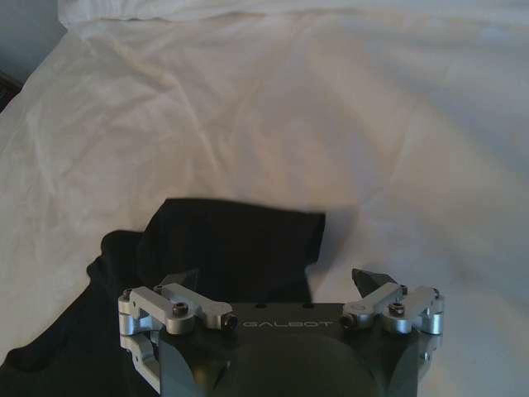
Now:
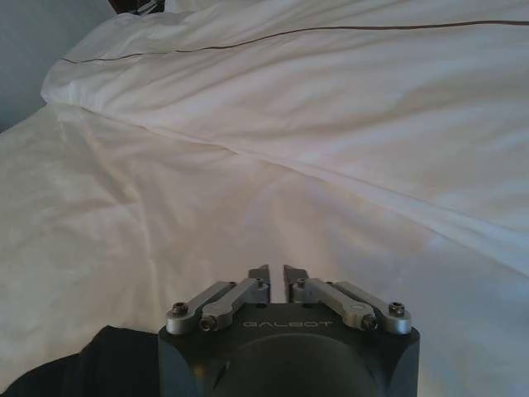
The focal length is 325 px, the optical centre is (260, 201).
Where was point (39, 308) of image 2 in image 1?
[115, 193]
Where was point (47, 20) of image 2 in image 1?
out of view
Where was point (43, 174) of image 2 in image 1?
[85, 89]
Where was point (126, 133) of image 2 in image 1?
[151, 30]
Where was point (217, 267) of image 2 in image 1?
[263, 119]
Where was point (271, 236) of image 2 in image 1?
[311, 78]
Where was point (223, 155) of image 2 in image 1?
[251, 21]
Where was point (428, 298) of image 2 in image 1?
[480, 90]
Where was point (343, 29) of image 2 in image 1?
out of view
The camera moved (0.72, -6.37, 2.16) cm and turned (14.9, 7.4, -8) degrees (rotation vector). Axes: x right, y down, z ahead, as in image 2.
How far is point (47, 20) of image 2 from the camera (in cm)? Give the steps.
In image 1: out of view, so can't triangulate
Depth by eye ≈ 266.3 cm
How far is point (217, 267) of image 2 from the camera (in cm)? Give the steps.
In image 1: (263, 119)
Lens distortion: small
Corrected for the turn = (263, 119) rotated by (-14.9, -7.4, 8) degrees = (227, 203)
Parallax in y = 203 - 267 = -64 px
Pixels from centre = 203 - 201 = 2 px
Depth = (focal length × move down - pixels from centre × move ahead) / parallax = (325 × (-6.37) - 2 × 2.16) / (-64) = (-2070.25 - 4.32) / (-64) = -2074.57 / (-64) = 32.4 cm
